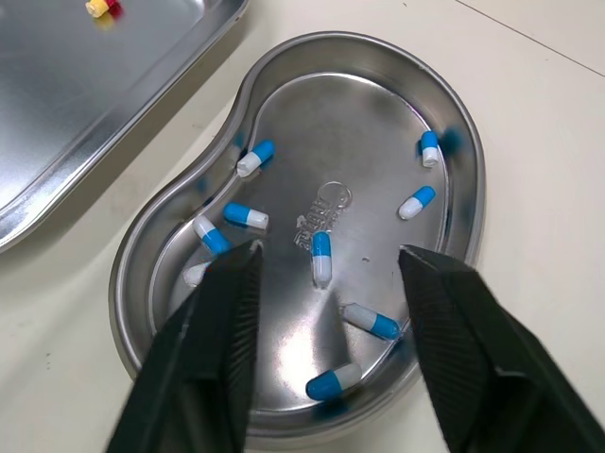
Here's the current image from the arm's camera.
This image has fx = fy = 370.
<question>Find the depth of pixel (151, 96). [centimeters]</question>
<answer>15.1 cm or so.</answer>
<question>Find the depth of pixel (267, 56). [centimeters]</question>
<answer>16.2 cm or so.</answer>
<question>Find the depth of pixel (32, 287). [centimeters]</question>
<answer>14.3 cm or so.</answer>
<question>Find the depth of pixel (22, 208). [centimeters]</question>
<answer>13.0 cm or so.</answer>
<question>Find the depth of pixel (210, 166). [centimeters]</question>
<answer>14.5 cm or so.</answer>
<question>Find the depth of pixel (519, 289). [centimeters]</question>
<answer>16.2 cm or so.</answer>
